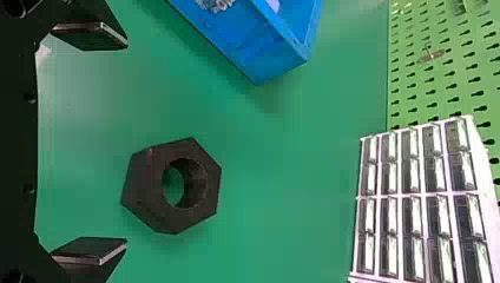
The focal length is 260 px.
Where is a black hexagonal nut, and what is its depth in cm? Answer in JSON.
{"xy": [181, 155], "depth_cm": 25.3}
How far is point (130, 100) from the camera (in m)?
0.28
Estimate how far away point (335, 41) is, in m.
0.66
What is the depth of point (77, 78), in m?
0.25
